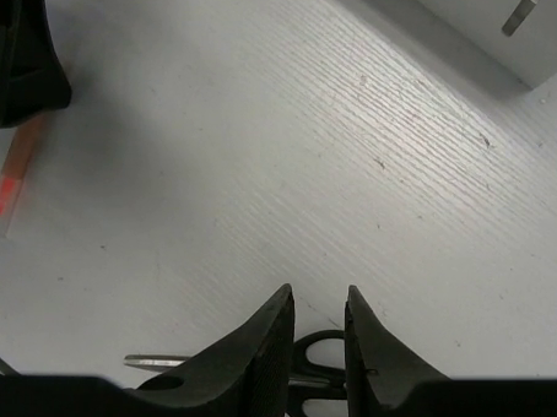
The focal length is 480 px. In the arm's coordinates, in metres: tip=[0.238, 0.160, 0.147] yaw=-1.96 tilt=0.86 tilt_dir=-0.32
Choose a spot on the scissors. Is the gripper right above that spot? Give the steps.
Scissors: pixel (312, 383)
Where the gripper would land: (347, 266)
Gap right in the picture ≈ -0.020 m
Gap up in the picture ≈ -0.070 m
Picture right, in the arm's axes = (cos(yaw), sin(yaw)) = (cos(-1.96), sin(-1.96)) = (-0.379, -0.925)
Picture up, in the arm's axes = (-sin(yaw), cos(yaw)) = (0.925, -0.379)
Move = gap right · picture right + gap up · picture up = -0.020 · (-0.379, -0.925) + (-0.070) · (0.925, -0.379) = (-0.057, 0.045) m
Target = tip + move = (0.238, 0.160) + (-0.057, 0.045) = (0.181, 0.205) m
Distance to move = √((-0.057)² + 0.045²) = 0.073 m
Lined up (within 0.02 m)? 0.073 ≥ 0.02, so no
